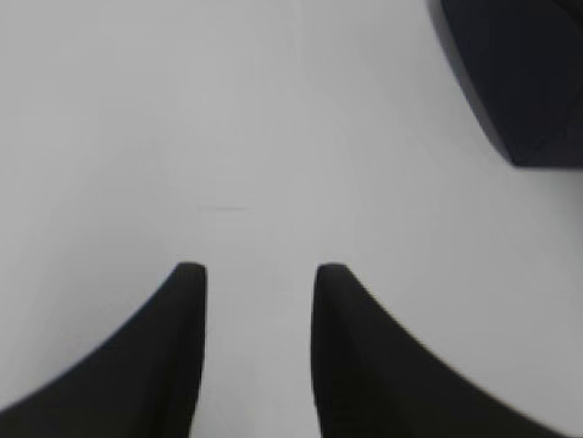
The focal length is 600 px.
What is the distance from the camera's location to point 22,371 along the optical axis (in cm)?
33.9

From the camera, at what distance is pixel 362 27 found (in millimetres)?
554

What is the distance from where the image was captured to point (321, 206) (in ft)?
1.42

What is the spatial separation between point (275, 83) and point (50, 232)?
0.22 m

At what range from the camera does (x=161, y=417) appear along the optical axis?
0.07m

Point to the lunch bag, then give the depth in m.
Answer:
(548, 48), 0.423 m

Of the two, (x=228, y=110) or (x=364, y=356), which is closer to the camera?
(x=364, y=356)

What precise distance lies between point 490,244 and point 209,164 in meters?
0.21

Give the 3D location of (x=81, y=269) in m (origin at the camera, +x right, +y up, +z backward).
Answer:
(-0.134, -0.032, -0.379)

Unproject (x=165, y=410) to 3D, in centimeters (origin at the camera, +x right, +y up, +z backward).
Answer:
(-1.6, -2.3, -7.5)

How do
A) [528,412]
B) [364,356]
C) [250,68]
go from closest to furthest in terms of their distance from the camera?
[364,356], [528,412], [250,68]

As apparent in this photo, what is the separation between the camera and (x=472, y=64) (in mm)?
510

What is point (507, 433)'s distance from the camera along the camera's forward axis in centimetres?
6.7

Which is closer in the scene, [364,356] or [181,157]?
[364,356]

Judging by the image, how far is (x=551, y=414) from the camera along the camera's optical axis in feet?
1.21

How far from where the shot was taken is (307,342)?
37.3 centimetres

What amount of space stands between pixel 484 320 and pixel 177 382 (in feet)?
1.12

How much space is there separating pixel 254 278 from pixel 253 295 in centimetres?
1.2
